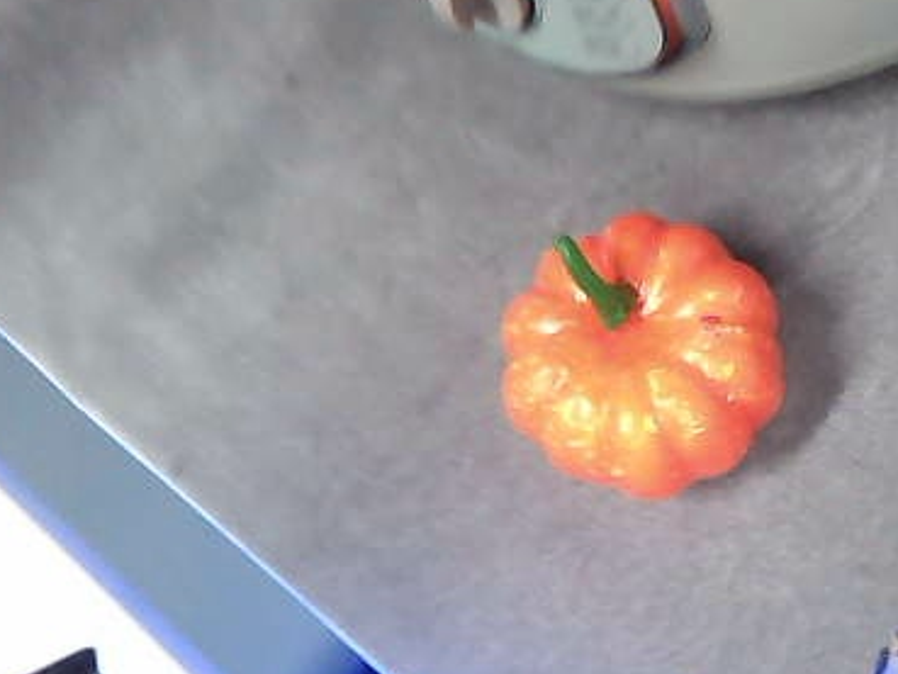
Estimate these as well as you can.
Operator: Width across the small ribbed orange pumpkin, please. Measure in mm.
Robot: That'd be about 80mm.
